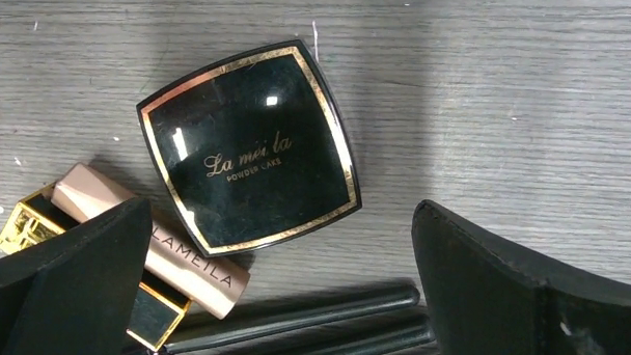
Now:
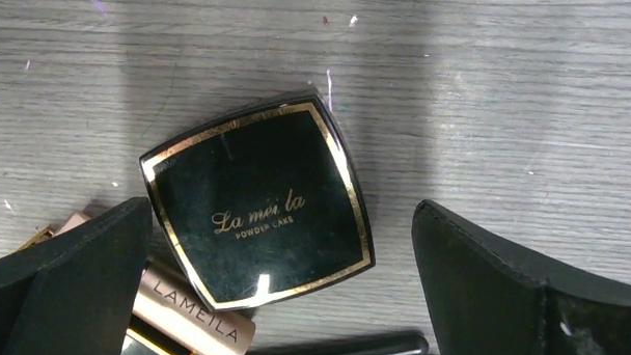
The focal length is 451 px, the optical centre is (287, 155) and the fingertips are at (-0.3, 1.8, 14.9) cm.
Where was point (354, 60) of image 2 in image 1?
[338, 11]
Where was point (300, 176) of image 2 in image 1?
[286, 118]
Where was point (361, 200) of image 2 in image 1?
[349, 148]
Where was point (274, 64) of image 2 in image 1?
[263, 18]
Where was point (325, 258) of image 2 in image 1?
[313, 200]
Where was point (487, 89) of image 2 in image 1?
[467, 36]
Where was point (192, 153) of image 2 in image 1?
[185, 98]
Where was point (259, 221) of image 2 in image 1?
[249, 163]
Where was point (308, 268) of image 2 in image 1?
[297, 210]
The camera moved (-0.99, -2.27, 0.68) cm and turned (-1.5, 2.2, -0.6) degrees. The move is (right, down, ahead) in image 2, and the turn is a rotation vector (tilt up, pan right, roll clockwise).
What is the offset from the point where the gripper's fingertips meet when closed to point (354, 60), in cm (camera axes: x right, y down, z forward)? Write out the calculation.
In image 1: (338, 11)
Lens distortion: small
Corrected for the turn = (338, 11) rotated by (1.5, -2.2, 0.6) degrees = (322, -1)
Parallax in y = -1 - 60 = -61 px
Pixels from centre = -1 - 155 = -156 px
Depth = (focal length · move down - pixels from centre · move ahead) / parallax = (451 · (-2.27) - (-156) · 0.68) / (-61) = (-1023.77 - (-106.08)) / (-61) = -917.69 / (-61) = 15.0 cm
Right of the camera = (x - centre x) · depth / focal length = (354 - 287) · 15.0 / 451 = 2.2 cm
Down from the camera = (y - centre y) · depth / focal length = (60 - 155) · 15.0 / 451 = -3.2 cm
From the fingertips = (right, down, depth) - fingertips = (2.2, -3.2, 15.0) - (-0.3, 1.8, 14.9) = (2.5, -5.0, 0.1) cm
Would the fingertips close on that exact spot? no
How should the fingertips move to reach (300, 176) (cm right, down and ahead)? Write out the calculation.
In image 1: (286, 118)
Lens distortion: small
Corrected for the turn = (286, 118) rotated by (1.5, -2.2, 0.6) degrees = (269, 106)
Parallax in y = 106 - 176 = -70 px
Pixels from centre = 106 - 155 = -49 px
Depth = (focal length · move down - pixels from centre · move ahead) / parallax = (451 · (-2.27) - (-49) · 0.68) / (-70) = (-1023.77 - (-33.32)) / (-70) = -990.45 / (-70) = 14.1 cm
Right of the camera = (x - centre x) · depth / focal length = (300 - 287) · 14.1 / 451 = 0.4 cm
Down from the camera = (y - centre y) · depth / focal length = (176 - 155) · 14.1 / 451 = 0.7 cm
From the fingertips = (right, down, depth) - fingertips = (0.4, 0.7, 14.1) - (-0.3, 1.8, 14.9) = (0.7, -1.1, -0.8) cm
Would the fingertips close on that exact spot? maybe
